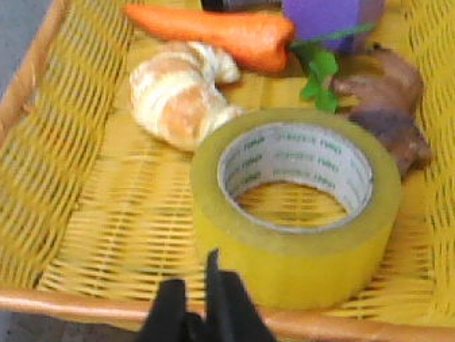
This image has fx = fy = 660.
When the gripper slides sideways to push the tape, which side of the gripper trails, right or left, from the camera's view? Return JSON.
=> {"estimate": "left"}
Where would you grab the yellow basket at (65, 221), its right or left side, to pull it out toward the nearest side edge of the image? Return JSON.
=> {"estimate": "left"}
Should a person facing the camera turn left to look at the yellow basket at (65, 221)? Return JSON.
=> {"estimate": "no"}
